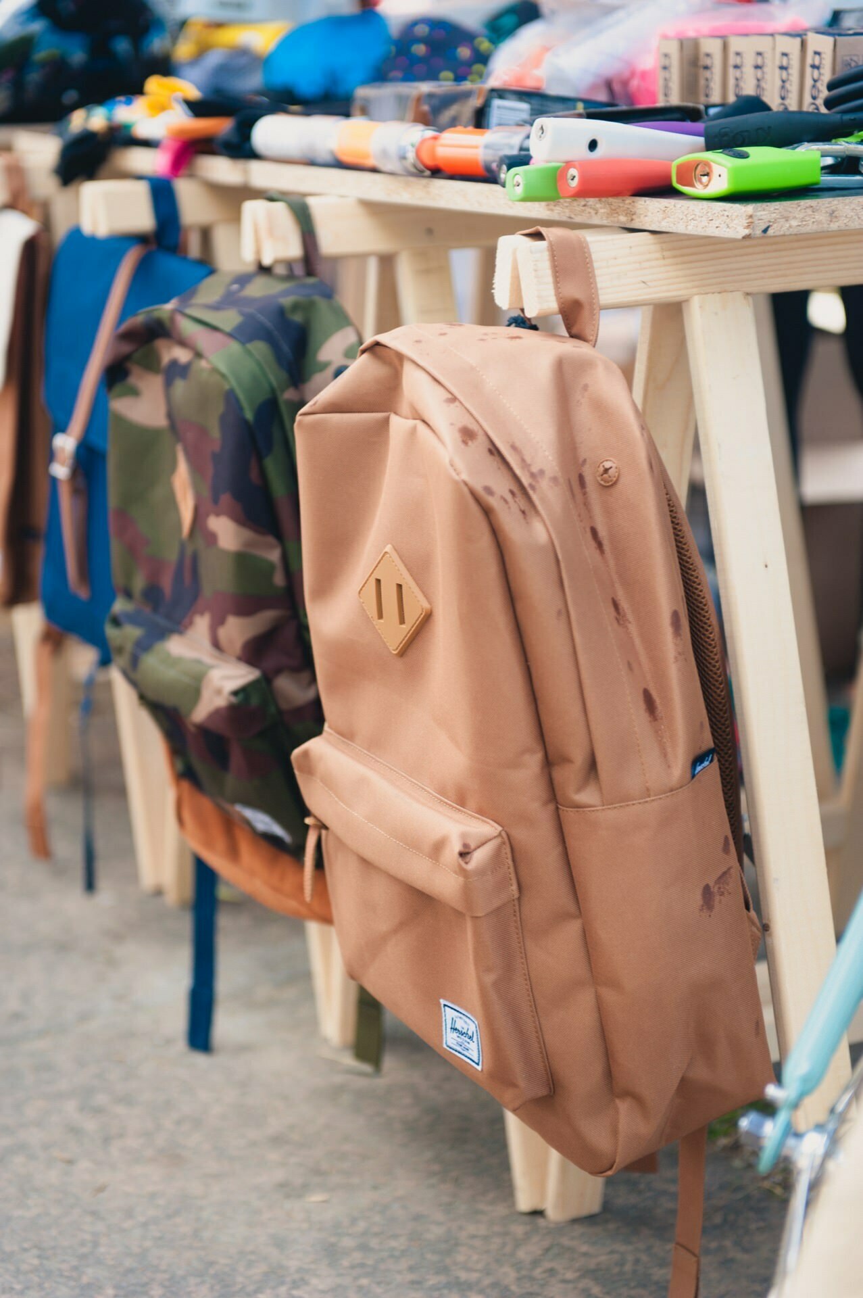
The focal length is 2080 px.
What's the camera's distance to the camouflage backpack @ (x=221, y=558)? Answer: 1.43 m
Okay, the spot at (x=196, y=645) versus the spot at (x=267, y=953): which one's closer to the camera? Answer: the spot at (x=196, y=645)
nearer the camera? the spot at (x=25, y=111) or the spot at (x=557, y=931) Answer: the spot at (x=557, y=931)
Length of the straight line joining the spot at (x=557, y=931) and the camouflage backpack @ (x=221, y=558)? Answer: 0.39 m
